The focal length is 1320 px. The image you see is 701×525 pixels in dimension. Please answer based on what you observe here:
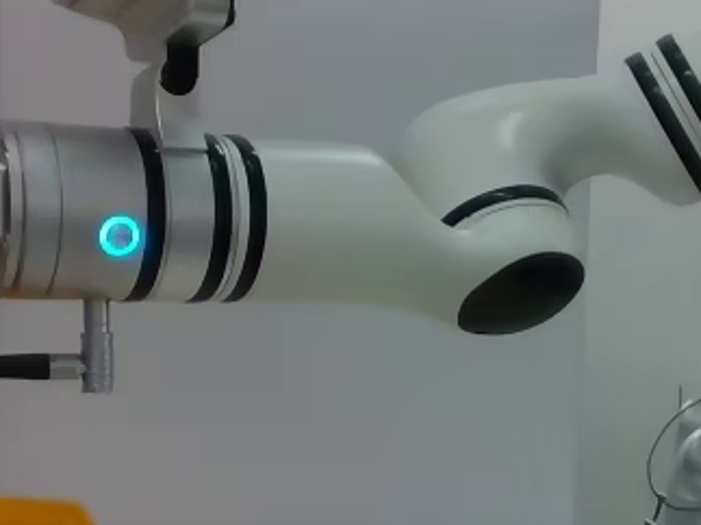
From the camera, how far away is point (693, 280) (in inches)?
95.15

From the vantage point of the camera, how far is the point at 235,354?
87.7cm

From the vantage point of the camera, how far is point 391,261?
579 mm

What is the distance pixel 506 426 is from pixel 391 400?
0.076 metres

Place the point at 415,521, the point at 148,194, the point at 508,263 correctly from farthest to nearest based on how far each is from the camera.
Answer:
1. the point at 415,521
2. the point at 508,263
3. the point at 148,194

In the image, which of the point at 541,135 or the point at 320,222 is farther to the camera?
the point at 541,135

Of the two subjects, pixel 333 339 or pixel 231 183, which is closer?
pixel 231 183

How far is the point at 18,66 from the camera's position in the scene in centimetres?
90.3

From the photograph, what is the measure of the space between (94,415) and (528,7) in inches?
15.48

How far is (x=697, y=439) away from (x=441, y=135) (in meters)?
1.381

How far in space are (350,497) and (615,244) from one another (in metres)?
1.664

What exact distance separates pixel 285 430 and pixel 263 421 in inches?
0.62

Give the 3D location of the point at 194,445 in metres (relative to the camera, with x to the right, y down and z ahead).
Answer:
(-0.105, 0.123, 0.884)

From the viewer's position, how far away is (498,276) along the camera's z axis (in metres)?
0.606

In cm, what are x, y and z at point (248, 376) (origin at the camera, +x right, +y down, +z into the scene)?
(-6.8, 7.6, 87.6)

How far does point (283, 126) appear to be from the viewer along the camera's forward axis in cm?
87.0

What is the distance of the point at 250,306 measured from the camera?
874 mm

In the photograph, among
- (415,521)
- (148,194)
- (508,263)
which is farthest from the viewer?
(415,521)

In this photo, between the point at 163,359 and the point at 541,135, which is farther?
the point at 163,359

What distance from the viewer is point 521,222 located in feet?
2.010

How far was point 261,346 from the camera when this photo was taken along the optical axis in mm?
874

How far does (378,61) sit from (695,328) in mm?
1697

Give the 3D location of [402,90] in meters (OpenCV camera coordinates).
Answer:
(0.033, -0.110, 0.853)
